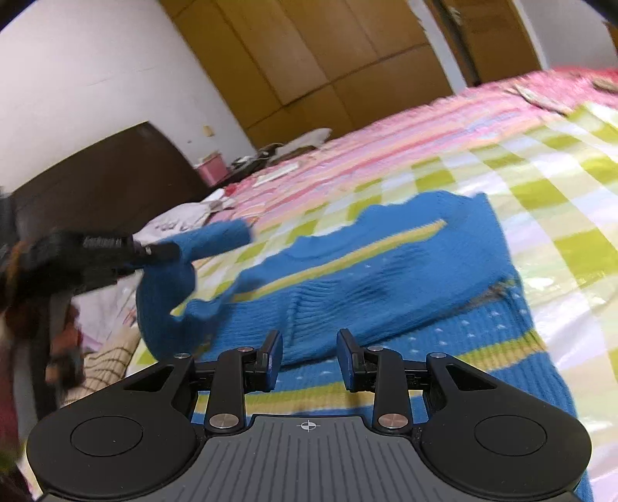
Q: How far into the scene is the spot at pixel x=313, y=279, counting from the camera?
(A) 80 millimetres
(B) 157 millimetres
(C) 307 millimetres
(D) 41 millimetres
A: C
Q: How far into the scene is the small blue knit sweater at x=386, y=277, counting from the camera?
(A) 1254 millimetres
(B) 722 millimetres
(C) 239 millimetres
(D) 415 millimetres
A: C
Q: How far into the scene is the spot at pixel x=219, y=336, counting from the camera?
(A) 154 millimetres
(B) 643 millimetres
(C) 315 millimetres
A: C
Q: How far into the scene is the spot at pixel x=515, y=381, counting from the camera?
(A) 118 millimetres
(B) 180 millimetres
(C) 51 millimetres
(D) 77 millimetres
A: A
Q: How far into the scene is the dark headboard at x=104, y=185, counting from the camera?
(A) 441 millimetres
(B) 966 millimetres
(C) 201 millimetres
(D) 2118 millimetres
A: B
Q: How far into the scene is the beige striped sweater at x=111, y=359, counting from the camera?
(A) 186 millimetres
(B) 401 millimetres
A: B
